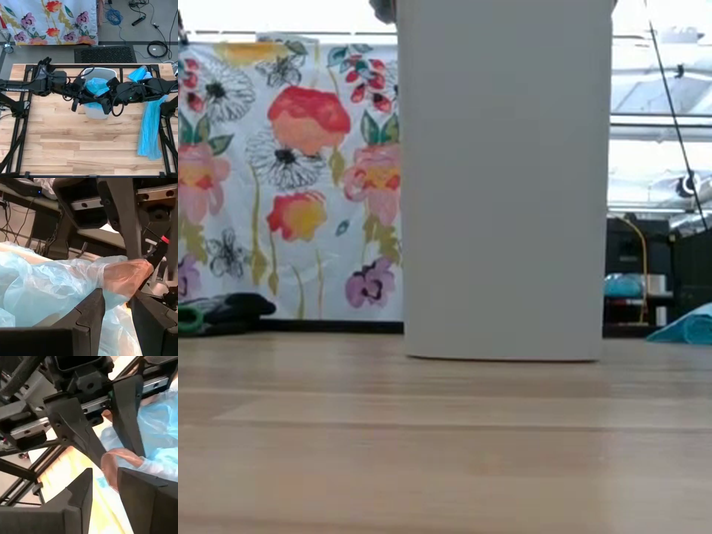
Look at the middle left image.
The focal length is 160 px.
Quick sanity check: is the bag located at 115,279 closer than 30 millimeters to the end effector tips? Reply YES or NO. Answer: YES
